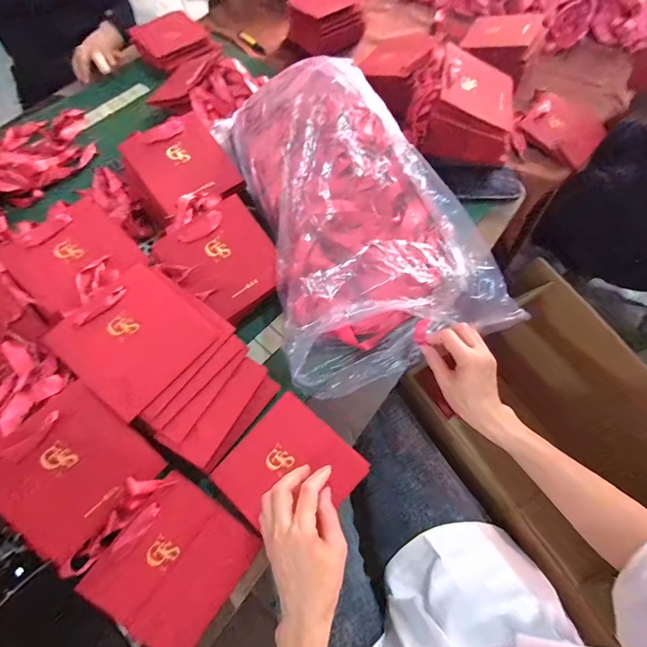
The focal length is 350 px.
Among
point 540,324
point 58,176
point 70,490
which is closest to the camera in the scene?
point 70,490

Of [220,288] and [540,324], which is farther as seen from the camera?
[540,324]

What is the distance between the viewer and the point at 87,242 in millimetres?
482

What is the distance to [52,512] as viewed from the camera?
1.211 ft

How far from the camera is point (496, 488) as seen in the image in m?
0.51

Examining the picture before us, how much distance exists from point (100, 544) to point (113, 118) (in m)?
0.80

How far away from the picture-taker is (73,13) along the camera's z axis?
886mm

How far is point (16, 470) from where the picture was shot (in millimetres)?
367

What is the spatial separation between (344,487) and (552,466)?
0.24 meters

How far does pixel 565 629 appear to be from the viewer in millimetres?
395

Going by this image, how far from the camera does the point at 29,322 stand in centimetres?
45.1

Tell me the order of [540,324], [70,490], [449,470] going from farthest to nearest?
1. [540,324]
2. [449,470]
3. [70,490]

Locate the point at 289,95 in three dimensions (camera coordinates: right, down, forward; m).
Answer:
(-0.052, -0.354, 0.544)

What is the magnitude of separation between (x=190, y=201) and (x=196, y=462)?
35.8 cm

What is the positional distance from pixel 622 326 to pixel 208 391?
109.3 cm

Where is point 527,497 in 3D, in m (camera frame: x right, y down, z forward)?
(0.287, 0.245, 0.492)

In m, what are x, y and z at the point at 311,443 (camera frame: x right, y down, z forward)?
(-0.015, 0.151, 0.441)

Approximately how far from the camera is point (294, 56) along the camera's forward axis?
0.82 m

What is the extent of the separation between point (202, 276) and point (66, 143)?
0.52 metres

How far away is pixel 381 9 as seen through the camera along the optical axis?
91.4 centimetres

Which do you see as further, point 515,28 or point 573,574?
point 515,28

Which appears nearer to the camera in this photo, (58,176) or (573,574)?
(573,574)

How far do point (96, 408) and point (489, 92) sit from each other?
29.53 inches
